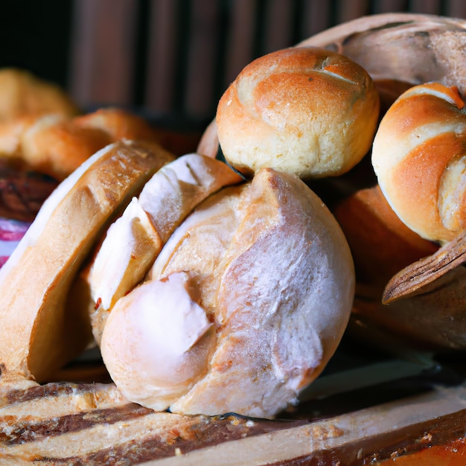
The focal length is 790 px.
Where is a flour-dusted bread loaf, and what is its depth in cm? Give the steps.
Pixel: (237, 305)
Edges: (136, 401), (330, 214)
Span in pixels = sqrt((330 - 136)**2 + (401 - 214)**2) = 269 px
True span ~ 14.0 cm
Distance = focal length * true span / span in pixels = 790 * 14.0 / 269 = 41.1 cm
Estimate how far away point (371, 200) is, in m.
0.451
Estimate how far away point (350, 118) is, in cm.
43.0
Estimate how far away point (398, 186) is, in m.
0.421
